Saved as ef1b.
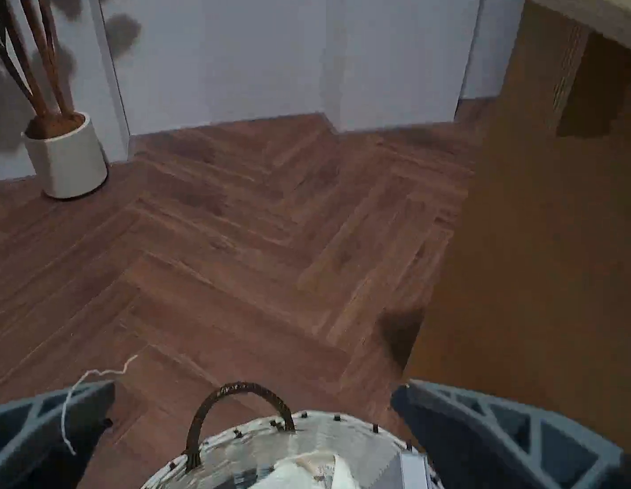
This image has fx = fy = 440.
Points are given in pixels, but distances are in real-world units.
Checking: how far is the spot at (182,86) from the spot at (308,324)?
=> Around 43.3 inches
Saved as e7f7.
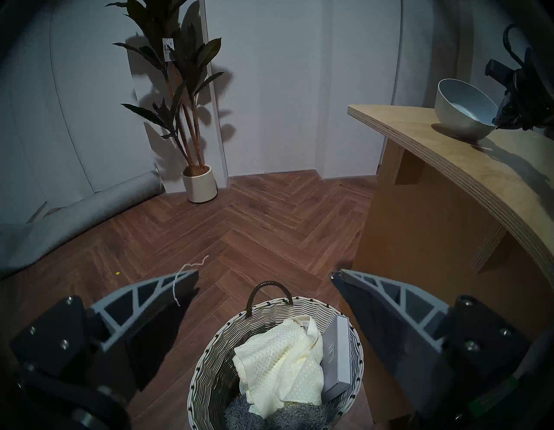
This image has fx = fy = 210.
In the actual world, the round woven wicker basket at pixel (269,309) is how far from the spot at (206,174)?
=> Around 43.9 inches
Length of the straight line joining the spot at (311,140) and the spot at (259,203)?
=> Around 29.1 inches
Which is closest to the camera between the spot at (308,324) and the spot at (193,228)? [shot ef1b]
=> The spot at (308,324)
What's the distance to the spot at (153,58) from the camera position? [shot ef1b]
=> Around 58.4 inches
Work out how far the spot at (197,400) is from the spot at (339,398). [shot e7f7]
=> Around 11.7 inches
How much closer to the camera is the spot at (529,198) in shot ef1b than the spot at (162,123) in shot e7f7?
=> 30.8 inches
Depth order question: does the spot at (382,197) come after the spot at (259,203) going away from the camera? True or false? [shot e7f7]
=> False
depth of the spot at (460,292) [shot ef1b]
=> Around 21.1 inches
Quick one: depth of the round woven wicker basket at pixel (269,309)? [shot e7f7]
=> Around 21.4 inches
